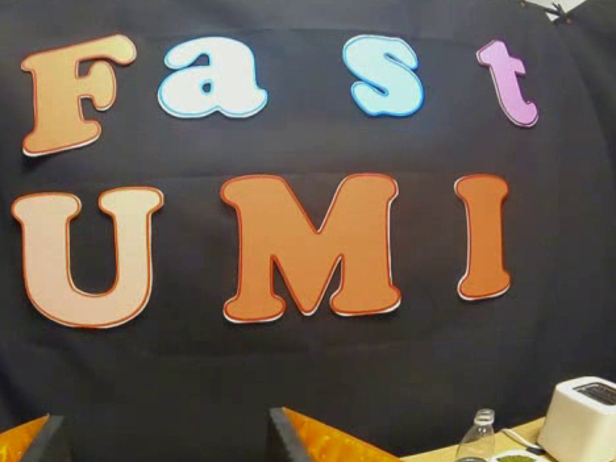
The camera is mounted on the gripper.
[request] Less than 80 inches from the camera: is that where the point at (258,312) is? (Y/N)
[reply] Y
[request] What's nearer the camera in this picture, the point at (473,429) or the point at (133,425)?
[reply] The point at (473,429)
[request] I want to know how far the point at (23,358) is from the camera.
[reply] 27.4 inches
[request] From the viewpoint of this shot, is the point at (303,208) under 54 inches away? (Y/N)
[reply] Y
